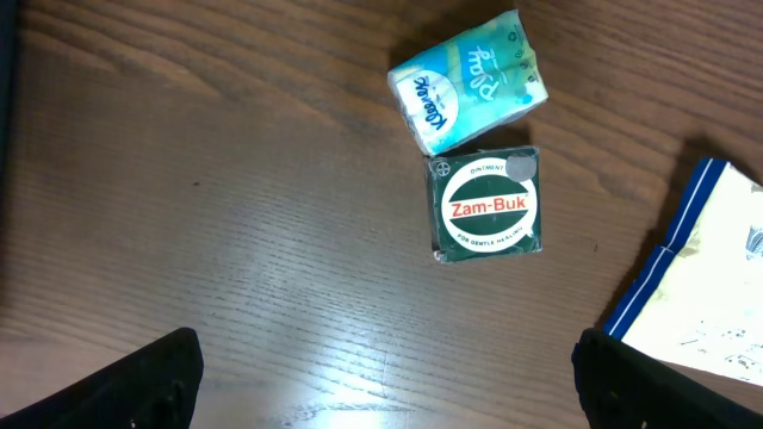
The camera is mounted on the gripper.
Please estimate the real-world length of the teal tissue pack, taking its longest visible dimension.
A: 120 mm
B: 76 mm
Answer: B
Would the green Zam-Buk box go between two walls 40 mm apart?
A: Yes
B: No
Answer: B
The green Zam-Buk box at (x=483, y=196) and the teal tissue pack at (x=467, y=87): distance?
A: 117 mm
B: 61 mm
Answer: B
Do you know how wide the teal tissue pack is?
A: 31 mm
B: 50 mm
Answer: B
What's the depth to the green Zam-Buk box?
A: 425 mm
B: 117 mm
C: 223 mm
Answer: C
